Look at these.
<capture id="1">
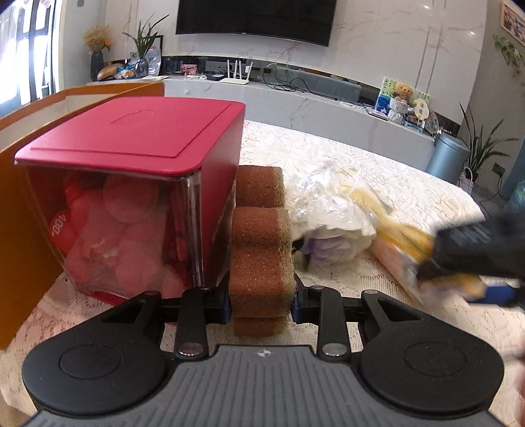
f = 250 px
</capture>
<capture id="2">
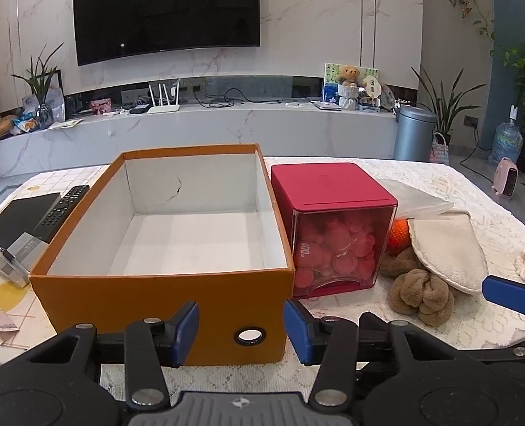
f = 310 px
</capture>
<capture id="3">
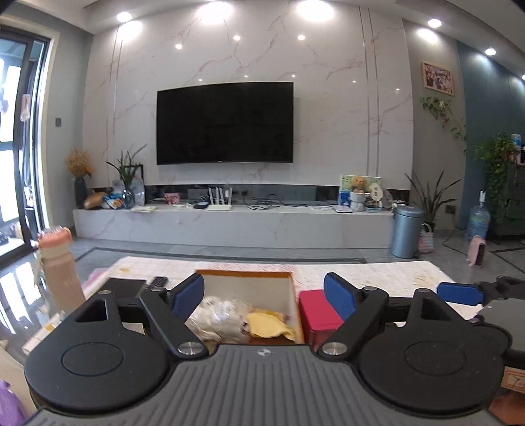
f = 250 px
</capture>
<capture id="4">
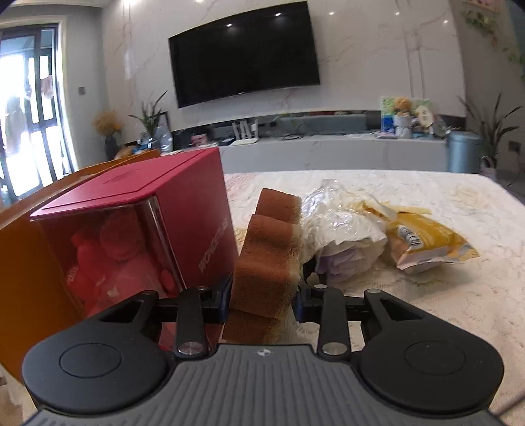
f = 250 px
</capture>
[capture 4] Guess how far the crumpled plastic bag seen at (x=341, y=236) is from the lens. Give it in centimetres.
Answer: From the lens, the crumpled plastic bag seen at (x=341, y=236) is about 16.6cm away.
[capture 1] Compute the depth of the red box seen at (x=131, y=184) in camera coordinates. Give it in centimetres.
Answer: Looking through the camera, the red box seen at (x=131, y=184) is about 8.5cm away.
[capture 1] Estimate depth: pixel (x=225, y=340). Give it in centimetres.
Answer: Pixel (x=225, y=340) is at a depth of 14.2cm.
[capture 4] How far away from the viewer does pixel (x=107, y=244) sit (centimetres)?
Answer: The camera depth at pixel (x=107, y=244) is 11.2cm.
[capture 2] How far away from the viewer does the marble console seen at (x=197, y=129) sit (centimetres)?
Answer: The marble console seen at (x=197, y=129) lies at roughly 173.6cm from the camera.
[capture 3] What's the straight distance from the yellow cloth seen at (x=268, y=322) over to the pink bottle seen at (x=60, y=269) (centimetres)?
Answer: Between the yellow cloth seen at (x=268, y=322) and the pink bottle seen at (x=60, y=269), the distance is 39.2cm.
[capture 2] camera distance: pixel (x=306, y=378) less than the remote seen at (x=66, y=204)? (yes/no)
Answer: Yes
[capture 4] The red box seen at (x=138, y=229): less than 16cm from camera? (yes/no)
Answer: Yes
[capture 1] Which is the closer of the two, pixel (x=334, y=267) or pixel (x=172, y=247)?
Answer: Between pixel (x=334, y=267) and pixel (x=172, y=247), the lens is nearest to pixel (x=172, y=247).
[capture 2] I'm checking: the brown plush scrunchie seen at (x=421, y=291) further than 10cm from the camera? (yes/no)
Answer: Yes
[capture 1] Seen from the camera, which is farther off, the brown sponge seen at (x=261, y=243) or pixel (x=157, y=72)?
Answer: Of the brown sponge seen at (x=261, y=243) and pixel (x=157, y=72), the one sitting further away is pixel (x=157, y=72).
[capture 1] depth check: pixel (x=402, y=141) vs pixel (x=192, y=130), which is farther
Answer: Between pixel (x=402, y=141) and pixel (x=192, y=130), the more distant from the lens is pixel (x=402, y=141).
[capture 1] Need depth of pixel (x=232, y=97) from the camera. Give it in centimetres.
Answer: The distance from the camera to pixel (x=232, y=97) is 149.5cm.
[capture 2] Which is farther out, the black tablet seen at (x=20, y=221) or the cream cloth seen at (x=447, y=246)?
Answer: Out of the black tablet seen at (x=20, y=221) and the cream cloth seen at (x=447, y=246), the one further from the camera is the black tablet.
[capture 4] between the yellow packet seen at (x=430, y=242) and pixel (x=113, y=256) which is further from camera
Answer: Given the yellow packet seen at (x=430, y=242) and pixel (x=113, y=256), the farther one from the lens is the yellow packet seen at (x=430, y=242).
